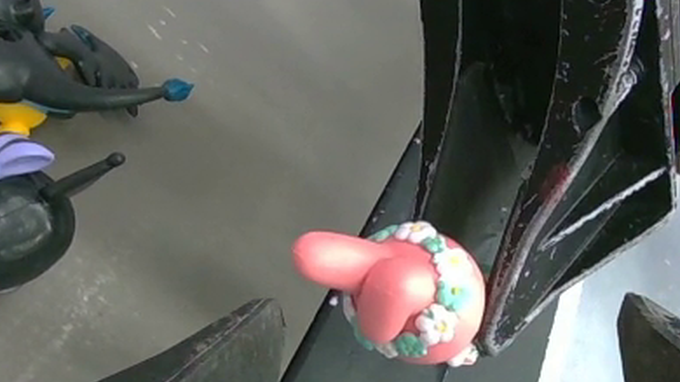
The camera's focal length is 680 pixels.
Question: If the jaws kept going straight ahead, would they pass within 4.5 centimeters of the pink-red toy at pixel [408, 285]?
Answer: Yes.

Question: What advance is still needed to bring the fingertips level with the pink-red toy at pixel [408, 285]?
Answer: 2.3 centimeters.

